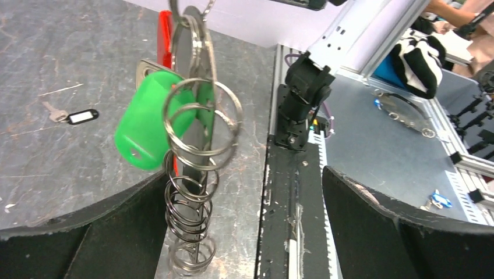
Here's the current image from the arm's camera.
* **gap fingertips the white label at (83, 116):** 39.7 centimetres
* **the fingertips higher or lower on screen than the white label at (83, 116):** lower
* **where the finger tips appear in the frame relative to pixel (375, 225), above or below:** above
